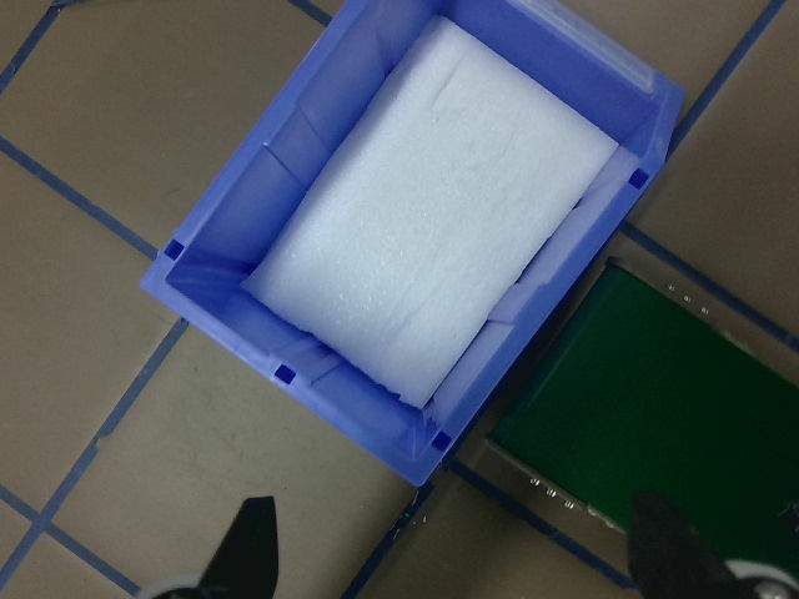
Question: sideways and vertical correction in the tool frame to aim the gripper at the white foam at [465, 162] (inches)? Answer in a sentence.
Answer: It's 1.3 inches to the right and 5.1 inches up in the gripper's frame.

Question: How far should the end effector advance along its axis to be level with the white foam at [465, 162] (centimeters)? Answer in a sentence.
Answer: Projected onto the approach axis, the distance from the fingertips to the white foam at [465, 162] comes to 29.3 centimeters.

